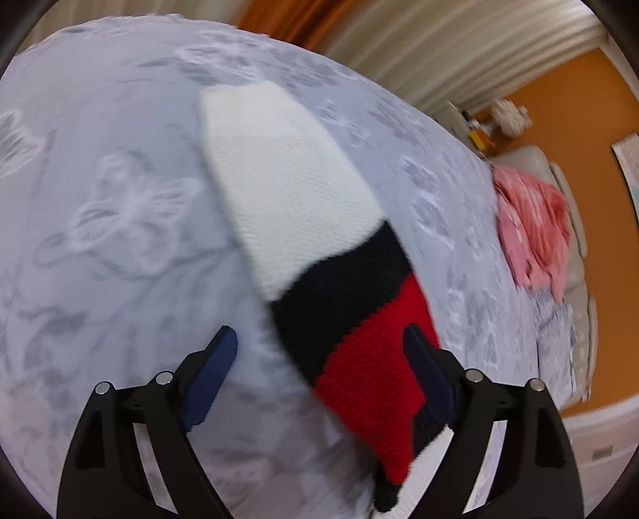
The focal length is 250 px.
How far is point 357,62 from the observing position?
83.8 centimetres

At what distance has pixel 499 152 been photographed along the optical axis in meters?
1.219

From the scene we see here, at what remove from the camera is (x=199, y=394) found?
0.067 m

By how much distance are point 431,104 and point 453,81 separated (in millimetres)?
241

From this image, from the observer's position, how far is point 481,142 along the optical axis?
1.166 metres

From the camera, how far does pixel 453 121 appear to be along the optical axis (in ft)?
4.066

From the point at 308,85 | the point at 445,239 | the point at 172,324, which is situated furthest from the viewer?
the point at 445,239

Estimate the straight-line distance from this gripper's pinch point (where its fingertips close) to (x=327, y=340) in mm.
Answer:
12

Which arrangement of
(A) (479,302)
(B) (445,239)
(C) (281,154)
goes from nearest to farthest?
(C) (281,154), (B) (445,239), (A) (479,302)

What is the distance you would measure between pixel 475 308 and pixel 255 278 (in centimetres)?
30.7

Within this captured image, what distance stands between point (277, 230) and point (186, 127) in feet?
0.283

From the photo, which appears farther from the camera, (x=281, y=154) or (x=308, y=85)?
(x=308, y=85)

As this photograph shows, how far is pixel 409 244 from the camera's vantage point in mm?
214

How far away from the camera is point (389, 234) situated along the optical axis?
0.184 meters

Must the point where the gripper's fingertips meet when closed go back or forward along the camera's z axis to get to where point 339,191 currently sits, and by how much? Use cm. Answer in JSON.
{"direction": "forward", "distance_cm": 4.5}

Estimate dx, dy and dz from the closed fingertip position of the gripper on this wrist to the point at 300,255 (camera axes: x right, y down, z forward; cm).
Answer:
(-1.0, -3.7, 0.8)

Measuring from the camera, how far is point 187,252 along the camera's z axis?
0.102 meters

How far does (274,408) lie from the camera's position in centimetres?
10.3

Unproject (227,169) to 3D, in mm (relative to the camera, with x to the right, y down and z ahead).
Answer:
(-52, -52, 126)

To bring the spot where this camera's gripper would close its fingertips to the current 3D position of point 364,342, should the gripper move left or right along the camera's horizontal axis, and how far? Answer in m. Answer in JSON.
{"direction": "right", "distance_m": 0.025}

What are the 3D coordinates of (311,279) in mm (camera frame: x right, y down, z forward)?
(-4, 10, 133)

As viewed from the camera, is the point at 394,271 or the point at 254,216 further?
the point at 394,271

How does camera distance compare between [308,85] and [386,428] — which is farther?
[308,85]

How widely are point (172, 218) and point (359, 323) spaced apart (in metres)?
0.111

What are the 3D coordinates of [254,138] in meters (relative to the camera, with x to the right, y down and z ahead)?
(-0.042, -0.080, 0.144)

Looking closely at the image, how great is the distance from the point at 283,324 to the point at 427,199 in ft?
0.790

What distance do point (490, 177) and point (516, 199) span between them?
149 mm
